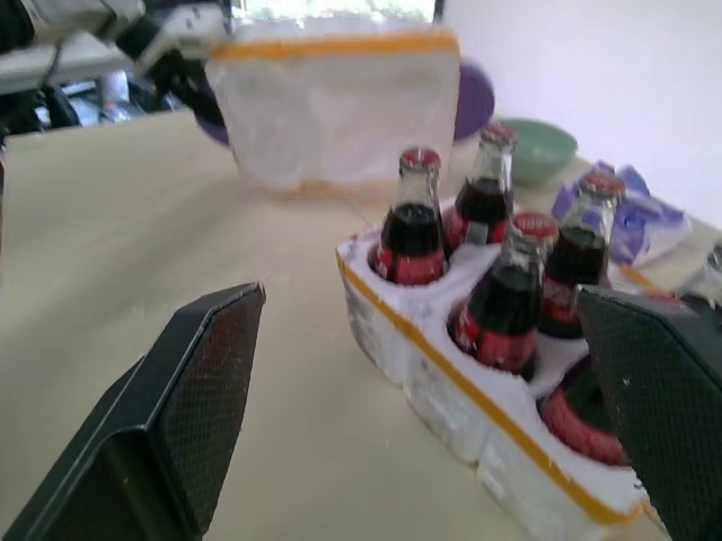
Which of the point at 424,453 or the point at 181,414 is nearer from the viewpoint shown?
the point at 181,414

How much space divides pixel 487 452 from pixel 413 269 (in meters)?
0.13

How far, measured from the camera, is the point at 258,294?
9.9 cm

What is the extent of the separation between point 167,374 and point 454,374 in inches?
9.14

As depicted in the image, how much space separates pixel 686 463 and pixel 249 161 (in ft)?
1.66

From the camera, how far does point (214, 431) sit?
72 mm

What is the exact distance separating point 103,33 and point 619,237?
1.914ft

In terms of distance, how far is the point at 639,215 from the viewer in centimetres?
50.1

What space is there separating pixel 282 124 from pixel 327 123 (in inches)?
1.98

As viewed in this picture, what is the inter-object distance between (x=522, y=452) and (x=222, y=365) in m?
0.22

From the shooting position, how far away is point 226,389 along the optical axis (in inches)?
3.02

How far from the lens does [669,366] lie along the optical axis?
6.9cm

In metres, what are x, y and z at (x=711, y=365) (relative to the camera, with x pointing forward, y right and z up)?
(0.062, 0.051, -0.014)

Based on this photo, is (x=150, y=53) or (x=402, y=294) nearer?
(x=402, y=294)

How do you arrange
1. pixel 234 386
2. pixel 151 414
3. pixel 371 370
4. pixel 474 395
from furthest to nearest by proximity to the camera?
pixel 371 370, pixel 474 395, pixel 234 386, pixel 151 414

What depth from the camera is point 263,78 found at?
460 millimetres

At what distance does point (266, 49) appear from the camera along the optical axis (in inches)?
17.38

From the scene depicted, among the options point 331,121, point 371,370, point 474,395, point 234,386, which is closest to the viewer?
point 234,386

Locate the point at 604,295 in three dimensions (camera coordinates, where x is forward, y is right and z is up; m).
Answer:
(0.089, 0.050, -0.005)

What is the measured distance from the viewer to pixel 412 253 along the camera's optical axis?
321mm

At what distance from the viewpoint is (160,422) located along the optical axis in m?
0.06

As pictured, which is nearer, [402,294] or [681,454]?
[681,454]

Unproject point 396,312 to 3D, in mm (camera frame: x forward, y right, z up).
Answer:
(302, 28, -29)
